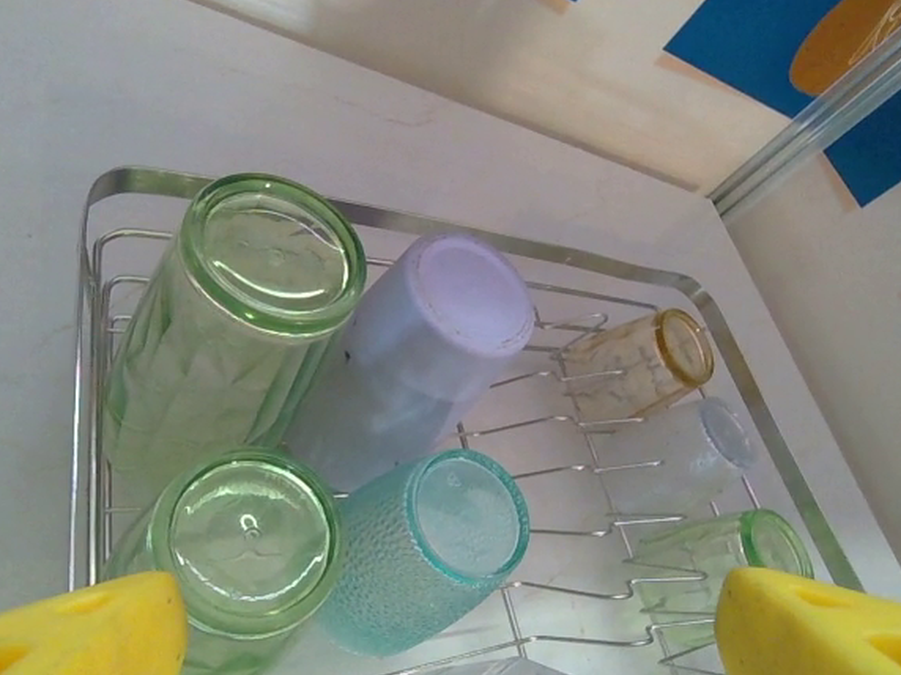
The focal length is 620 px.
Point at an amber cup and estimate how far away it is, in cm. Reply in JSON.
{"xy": [660, 354], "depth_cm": 39.7}
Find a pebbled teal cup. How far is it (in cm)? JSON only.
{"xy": [463, 523], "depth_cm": 22.9}
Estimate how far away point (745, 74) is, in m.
0.700
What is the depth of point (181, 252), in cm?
18.4
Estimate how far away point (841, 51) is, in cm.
69.9
